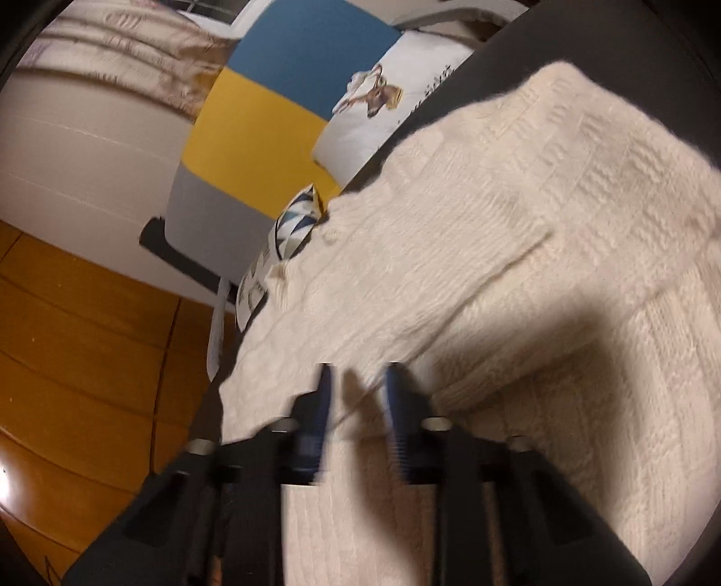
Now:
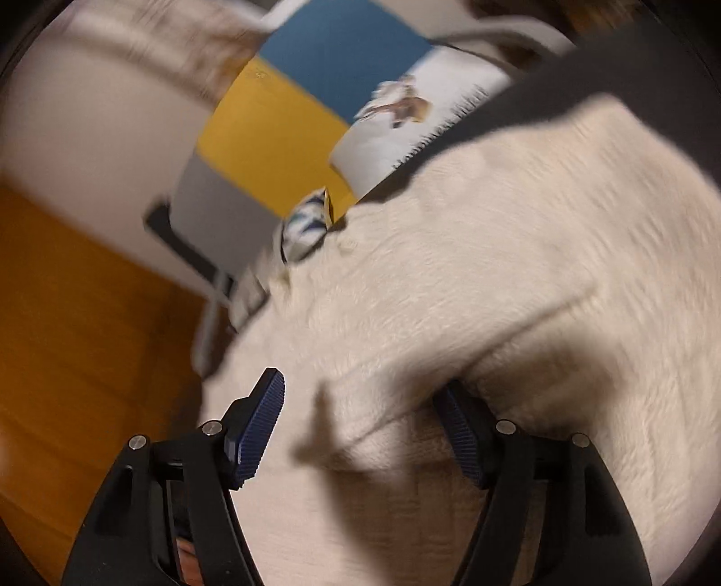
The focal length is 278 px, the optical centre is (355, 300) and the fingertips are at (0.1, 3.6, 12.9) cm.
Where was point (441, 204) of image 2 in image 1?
[407, 182]
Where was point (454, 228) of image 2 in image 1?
[419, 200]
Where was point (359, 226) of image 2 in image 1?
[340, 216]
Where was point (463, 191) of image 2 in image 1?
[424, 167]
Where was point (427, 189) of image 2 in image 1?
[395, 172]
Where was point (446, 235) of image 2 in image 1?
[413, 207]
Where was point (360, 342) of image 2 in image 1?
[349, 316]
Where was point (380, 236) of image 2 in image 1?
[358, 221]
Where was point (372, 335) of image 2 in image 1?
[358, 308]
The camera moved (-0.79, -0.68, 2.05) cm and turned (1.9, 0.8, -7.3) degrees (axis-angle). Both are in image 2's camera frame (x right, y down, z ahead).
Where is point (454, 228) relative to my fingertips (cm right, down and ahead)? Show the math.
In image 1: (419, 200)
Lens distortion: small
With the camera's turn undone = (419, 200) rotated by (-1.9, -0.8, 7.3) degrees = (426, 219)
Parallax in x = 426 - 454 = -28 px
Pixels from centre = 426 - 355 = 71 px
Depth = (focal length * move right - pixels from centre * move ahead) / parallax = (278 * (-0.79) - 71 * 2.05) / (-28) = (-219.62 - 145.55) / (-28) = -365.17 / (-28) = 13.0 cm
Right of the camera ~ 5.0 cm
Down from the camera ~ -3.6 cm
From the fingertips = (right, down, depth) - fingertips = (5.0, -3.6, 13.0) - (0.1, 3.6, 12.9) = (4.9, -7.2, 0.1) cm
Between the fingers? no
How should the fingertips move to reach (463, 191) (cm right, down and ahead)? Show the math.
In image 1: (424, 167)
Lens distortion: too large to triangulate
Depth ~ 14.4 cm
Right of the camera ~ 6.3 cm
Down from the camera ~ -6.3 cm
From the fingertips = (right, down, depth) - fingertips = (6.3, -6.3, 14.4) - (0.1, 3.6, 12.9) = (6.2, -9.9, 1.5) cm
Between the fingers? no
